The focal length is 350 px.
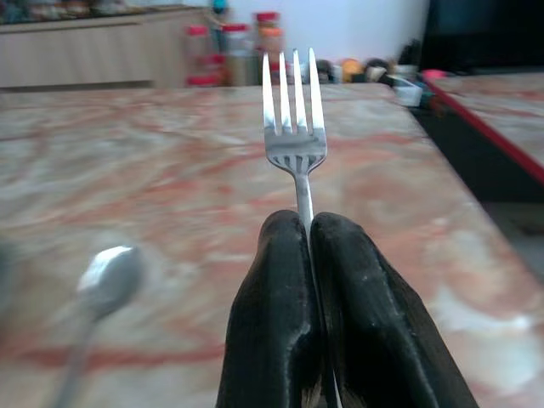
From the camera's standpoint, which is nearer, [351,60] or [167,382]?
[167,382]

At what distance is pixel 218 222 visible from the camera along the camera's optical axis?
12.88 inches

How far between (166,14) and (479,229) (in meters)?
1.072

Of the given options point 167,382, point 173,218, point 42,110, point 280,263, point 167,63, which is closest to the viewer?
point 280,263

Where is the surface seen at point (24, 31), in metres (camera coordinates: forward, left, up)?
(0.945, 0.686, 0.463)

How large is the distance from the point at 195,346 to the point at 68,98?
857mm

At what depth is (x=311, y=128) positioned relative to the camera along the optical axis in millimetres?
141

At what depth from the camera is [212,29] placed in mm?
1326

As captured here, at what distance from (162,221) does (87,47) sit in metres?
0.877

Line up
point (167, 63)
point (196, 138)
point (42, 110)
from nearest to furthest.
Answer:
point (196, 138) < point (42, 110) < point (167, 63)

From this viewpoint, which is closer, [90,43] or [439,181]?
[439,181]

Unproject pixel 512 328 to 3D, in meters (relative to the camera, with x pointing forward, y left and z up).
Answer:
(0.204, -0.143, -0.077)

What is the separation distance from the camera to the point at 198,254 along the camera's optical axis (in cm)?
28.4

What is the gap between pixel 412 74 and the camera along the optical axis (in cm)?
116.4

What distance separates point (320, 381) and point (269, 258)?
0.084 feet

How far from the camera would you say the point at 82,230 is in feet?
1.064

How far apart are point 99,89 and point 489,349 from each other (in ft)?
3.748

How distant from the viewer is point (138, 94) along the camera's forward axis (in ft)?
2.744

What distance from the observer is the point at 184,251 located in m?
0.288

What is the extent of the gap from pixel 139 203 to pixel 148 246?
8.6cm

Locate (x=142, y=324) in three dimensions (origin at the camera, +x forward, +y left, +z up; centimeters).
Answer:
(21.8, 8.3, -7.9)

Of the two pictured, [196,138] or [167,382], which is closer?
[167,382]

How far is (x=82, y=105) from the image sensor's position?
82.1 cm
